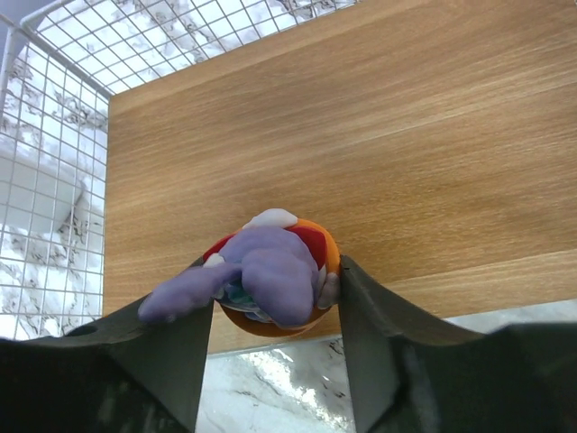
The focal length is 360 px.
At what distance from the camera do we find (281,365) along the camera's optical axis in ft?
0.611

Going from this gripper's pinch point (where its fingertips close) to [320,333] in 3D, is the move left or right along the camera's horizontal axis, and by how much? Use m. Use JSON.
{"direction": "right", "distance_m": 0.021}

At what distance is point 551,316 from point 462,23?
15.6cm

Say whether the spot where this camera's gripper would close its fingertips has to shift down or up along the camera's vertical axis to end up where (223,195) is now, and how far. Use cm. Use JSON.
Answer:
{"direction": "up", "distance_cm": 3.3}

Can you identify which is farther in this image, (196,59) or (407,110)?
(196,59)

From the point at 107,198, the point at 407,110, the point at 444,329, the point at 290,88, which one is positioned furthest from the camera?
the point at 107,198

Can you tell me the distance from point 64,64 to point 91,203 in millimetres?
95

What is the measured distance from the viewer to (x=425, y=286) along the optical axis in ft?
0.534

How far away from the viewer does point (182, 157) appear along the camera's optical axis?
227 mm

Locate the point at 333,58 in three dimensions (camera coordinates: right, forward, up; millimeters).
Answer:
(25, 212, 96)

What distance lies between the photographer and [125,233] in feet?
0.736

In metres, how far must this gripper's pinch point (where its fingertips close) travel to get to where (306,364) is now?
0.067

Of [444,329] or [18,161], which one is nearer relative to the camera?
[444,329]

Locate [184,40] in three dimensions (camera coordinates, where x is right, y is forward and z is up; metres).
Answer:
(-0.083, 0.274, 0.139)

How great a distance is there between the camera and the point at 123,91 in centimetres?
26.1

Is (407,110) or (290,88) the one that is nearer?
(407,110)

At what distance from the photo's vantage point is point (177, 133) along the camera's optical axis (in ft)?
0.767

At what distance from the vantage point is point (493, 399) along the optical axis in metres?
0.041

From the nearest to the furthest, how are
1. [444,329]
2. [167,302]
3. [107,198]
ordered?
[444,329], [167,302], [107,198]

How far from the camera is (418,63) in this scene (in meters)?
0.193

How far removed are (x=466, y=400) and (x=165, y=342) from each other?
6.8 cm

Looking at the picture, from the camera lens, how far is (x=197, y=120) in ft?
0.758

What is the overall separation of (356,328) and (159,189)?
0.548ft

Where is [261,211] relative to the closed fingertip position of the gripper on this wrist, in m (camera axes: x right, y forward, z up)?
(-0.011, 0.050, 0.023)

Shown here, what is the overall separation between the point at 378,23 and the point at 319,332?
0.179m

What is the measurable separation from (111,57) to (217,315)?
23.2 cm

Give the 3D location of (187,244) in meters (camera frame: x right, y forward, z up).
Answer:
(-0.061, 0.208, -0.015)
